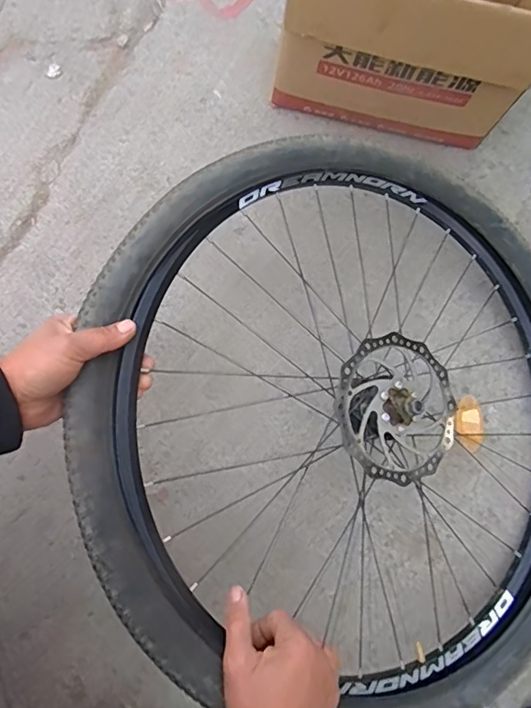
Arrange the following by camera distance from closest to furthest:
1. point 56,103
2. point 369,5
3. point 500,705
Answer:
point 369,5, point 500,705, point 56,103

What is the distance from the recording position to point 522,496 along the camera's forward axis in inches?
25.65

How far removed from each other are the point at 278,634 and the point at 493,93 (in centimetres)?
70.3

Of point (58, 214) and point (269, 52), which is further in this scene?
point (269, 52)

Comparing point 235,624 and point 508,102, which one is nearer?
point 235,624

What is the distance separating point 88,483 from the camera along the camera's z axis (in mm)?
413

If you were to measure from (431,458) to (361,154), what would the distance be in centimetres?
34.5

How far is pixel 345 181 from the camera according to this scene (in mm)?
572

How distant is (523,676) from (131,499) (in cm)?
53.0

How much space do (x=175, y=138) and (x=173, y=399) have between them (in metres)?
0.41

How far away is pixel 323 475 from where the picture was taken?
647 millimetres

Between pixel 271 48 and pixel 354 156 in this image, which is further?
pixel 271 48

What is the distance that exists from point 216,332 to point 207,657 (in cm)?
37.3

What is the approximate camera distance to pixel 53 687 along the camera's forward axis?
568 millimetres

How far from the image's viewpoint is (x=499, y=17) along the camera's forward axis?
53.8cm

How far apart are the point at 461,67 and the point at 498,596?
64.5cm

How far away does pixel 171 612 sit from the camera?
0.43 m

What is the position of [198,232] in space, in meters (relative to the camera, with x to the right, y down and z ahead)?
(-0.069, -0.125, 0.489)

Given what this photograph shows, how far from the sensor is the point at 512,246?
63.2 cm

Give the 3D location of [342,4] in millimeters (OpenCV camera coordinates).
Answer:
(90, -414, 551)

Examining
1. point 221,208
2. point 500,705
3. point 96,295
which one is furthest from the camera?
point 500,705

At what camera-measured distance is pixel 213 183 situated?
0.48m

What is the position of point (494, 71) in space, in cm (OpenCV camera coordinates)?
(29.0, -36.0, 60.5)
